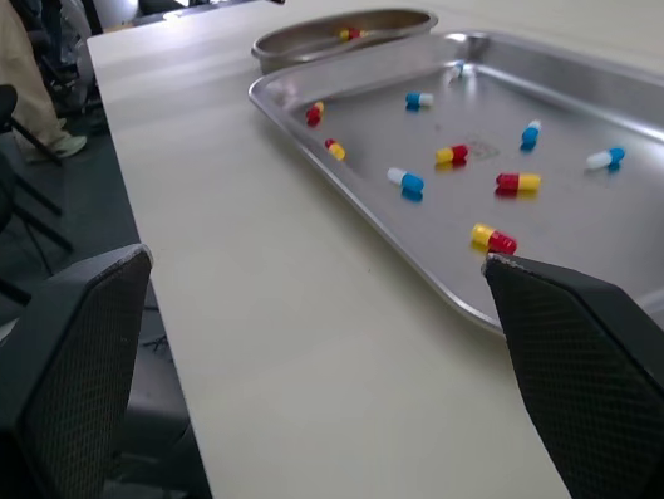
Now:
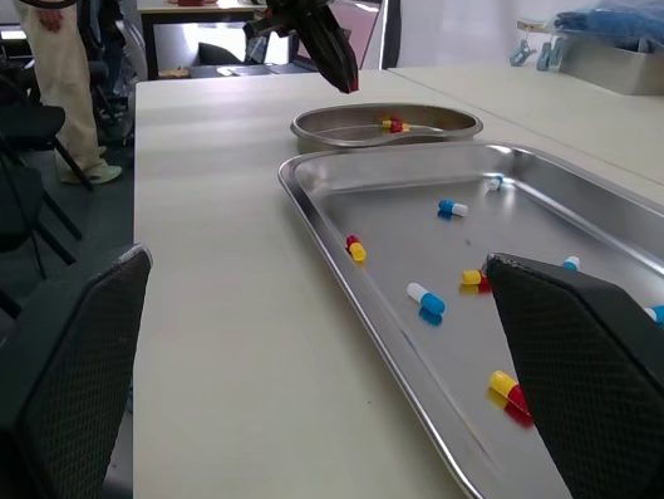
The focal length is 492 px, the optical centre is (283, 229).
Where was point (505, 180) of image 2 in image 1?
[465, 66]
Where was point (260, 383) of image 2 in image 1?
[271, 275]
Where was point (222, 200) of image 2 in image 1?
[200, 132]
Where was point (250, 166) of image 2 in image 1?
[220, 97]
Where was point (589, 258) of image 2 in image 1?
[550, 121]
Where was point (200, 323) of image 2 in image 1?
[205, 238]
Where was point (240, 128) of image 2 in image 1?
[202, 64]
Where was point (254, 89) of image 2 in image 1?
[206, 25]
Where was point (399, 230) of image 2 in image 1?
[373, 128]
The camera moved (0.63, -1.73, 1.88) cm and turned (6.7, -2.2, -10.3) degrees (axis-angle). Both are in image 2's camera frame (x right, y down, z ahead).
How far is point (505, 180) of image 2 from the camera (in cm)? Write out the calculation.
Same point in image 1: (465, 66)
Lens distortion: small
Without the rotation = (465, 66) rotated by (-6.7, 2.2, 10.3) degrees = (502, 161)
Shift in y = 161 − 180 = -19 px
Pixels from centre = 161 − 229 = -68 px
Depth = (focal length × move down − pixels from centre × move ahead) ÷ shift = (492 × (-1.73) − (-68) × 1.88) ÷ (-19) = (-851.16 − (-127.84)) ÷ (-19) = -723.32 ÷ (-19) = 38.1 cm
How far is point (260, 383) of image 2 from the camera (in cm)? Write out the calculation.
Same point in image 1: (271, 275)
Lens distortion: small
Without the rotation = (271, 275) rotated by (-6.7, 2.2, 10.3) degrees = (276, 332)
Shift in y = 332 − 383 = -51 px
Pixels from centre = 332 − 229 = 103 px
Depth = (focal length × move down − pixels from centre × move ahead) ÷ shift = (492 × (-1.73) − 103 × 1.88) ÷ (-51) = (-851.16 − 193.64) ÷ (-51) = -1044.8 ÷ (-51) = 20.5 cm
